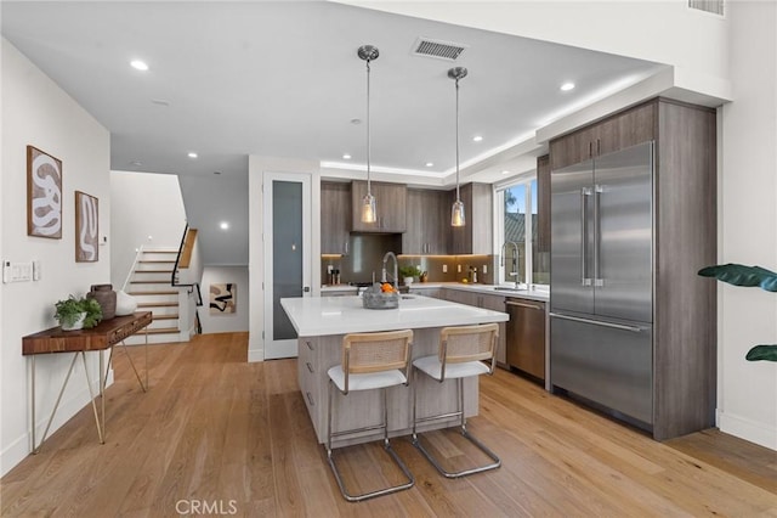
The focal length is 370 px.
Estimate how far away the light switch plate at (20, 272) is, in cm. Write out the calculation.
Endpoints: (2, 272), (34, 272)
Physical size: about 21.3 cm
Size in the image = 34 - 2 = 32 px
Depth = focal length * physical size / size in the image = 370 * 21.3 / 32 = 246.3 cm
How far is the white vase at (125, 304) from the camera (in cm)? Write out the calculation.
Endpoints: (122, 290), (122, 315)
Physical size: about 24.2 cm
Size in the image = 315 - 290 = 25 px
Depth = focal length * physical size / size in the image = 370 * 24.2 / 25 = 358.2 cm
